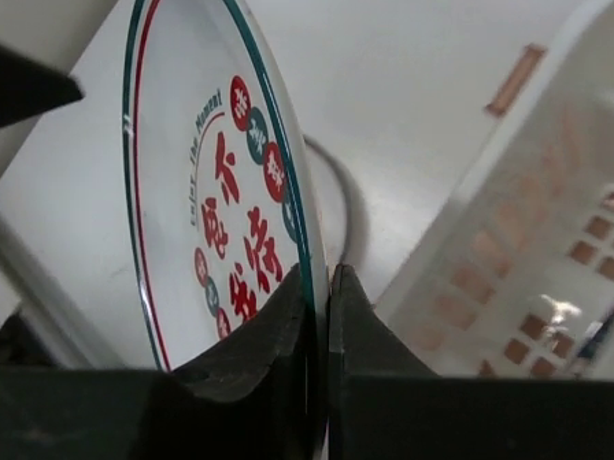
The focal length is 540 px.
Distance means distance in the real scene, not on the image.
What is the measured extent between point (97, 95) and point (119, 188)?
0.456 ft

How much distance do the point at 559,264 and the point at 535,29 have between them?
8.07 inches

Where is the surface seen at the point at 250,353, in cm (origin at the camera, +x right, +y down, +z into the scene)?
(-0.9, 1.9, 8.5)

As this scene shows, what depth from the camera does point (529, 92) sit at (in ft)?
0.88

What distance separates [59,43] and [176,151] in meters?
0.58

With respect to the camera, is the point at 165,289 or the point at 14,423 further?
the point at 165,289

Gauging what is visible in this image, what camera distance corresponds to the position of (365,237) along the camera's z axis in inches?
18.46

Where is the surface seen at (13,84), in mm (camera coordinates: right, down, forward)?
(-157, -78, 294)

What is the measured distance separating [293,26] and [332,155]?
0.520 ft

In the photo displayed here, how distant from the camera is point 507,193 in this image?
299mm

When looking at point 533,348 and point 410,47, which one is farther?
point 410,47

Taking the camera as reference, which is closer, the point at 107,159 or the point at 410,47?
the point at 410,47

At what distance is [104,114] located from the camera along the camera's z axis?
65.9 centimetres

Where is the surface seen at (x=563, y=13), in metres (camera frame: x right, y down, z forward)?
(0.217, -0.183, 0.430)

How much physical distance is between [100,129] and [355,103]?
1.083 feet

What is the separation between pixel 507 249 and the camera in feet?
1.16

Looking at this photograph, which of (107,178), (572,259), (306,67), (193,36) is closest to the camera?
(193,36)

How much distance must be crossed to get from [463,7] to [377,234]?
222 mm

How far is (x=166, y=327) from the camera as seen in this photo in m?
0.26

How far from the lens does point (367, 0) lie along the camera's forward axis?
0.52 m

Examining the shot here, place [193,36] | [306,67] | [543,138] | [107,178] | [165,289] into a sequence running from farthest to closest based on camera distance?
[107,178], [306,67], [543,138], [165,289], [193,36]

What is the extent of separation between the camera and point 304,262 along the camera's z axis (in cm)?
12.5

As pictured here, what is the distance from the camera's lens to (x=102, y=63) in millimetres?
683
